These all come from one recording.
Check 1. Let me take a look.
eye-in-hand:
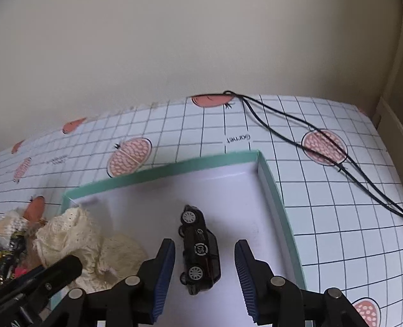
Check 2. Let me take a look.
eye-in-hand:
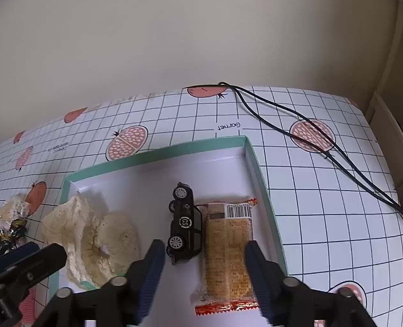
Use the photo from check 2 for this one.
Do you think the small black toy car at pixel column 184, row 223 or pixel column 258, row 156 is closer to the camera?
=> The small black toy car at pixel column 184, row 223 sits closer.
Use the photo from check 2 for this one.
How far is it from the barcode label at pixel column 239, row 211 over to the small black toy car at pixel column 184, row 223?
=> Around 42 millimetres.
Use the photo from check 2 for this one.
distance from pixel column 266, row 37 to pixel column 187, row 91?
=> Roughly 156 millimetres.
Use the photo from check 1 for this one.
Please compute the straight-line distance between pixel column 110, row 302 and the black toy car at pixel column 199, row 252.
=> Around 75 millimetres, point to point.
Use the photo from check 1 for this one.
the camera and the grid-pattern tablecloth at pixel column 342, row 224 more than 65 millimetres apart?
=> Yes
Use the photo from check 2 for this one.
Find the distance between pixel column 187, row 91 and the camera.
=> The depth is 289 millimetres.
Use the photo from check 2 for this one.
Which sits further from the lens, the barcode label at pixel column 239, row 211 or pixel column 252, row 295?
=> The barcode label at pixel column 239, row 211 is more distant.
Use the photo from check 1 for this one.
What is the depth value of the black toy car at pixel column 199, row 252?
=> 122 millimetres.
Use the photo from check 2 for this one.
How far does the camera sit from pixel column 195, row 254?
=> I'd say 132 millimetres.
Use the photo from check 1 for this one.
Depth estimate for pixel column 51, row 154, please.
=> About 276 millimetres from the camera.
